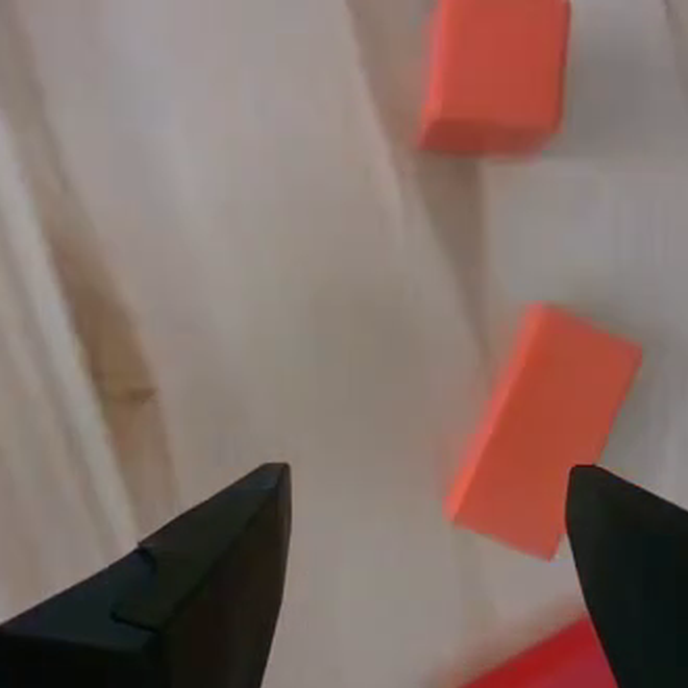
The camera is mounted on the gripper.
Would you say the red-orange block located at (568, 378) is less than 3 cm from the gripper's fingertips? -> Nope
